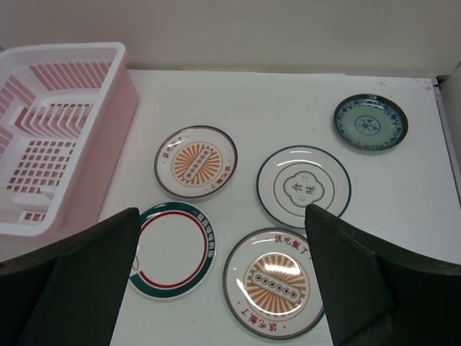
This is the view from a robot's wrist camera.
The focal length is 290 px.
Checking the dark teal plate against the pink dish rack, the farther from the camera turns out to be the pink dish rack.
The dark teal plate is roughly 150 millimetres across.
